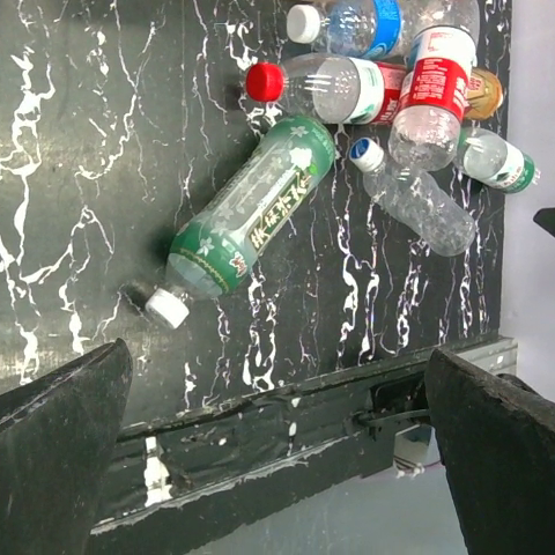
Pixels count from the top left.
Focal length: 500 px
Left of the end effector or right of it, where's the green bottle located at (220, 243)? left
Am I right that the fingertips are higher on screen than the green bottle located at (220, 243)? no
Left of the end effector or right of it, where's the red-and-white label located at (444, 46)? right
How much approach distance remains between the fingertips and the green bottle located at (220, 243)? approx. 18.6 cm
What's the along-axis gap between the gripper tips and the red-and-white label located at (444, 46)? approx. 39.1 cm
